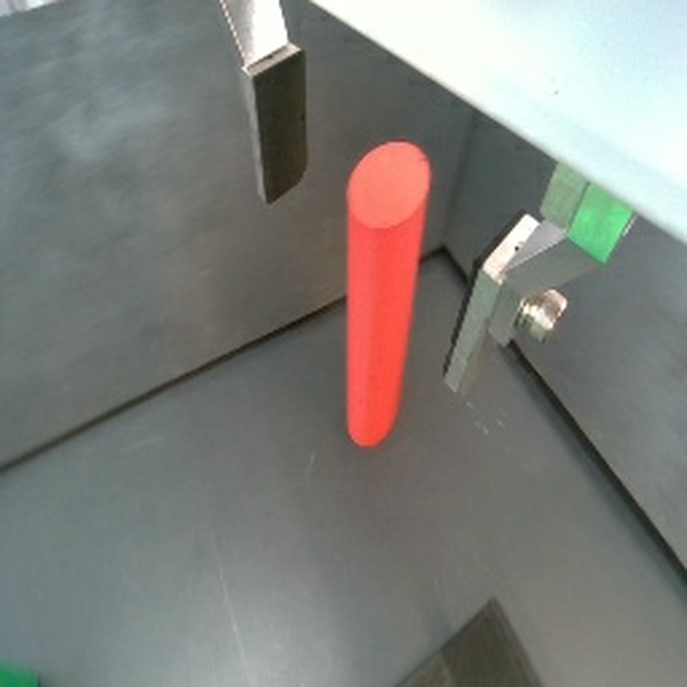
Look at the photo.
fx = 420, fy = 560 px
When you look at this picture and think about how far things are from the camera, which would you say is nearer, the spot at (237, 320) or the spot at (76, 602)?
The spot at (76, 602).
How much is the distance from the spot at (76, 602) to the spot at (234, 411)?
Around 131mm.
Which is at less depth: the spot at (234, 411) or the spot at (409, 245)?
The spot at (409, 245).
I need to know: is the spot at (293, 661) over 100mm from the camera?
Yes.
Are the camera and the spot at (151, 401) more than 500mm apart?
No.
What's the camera depth reading for the spot at (352, 30)?
Around 340mm.
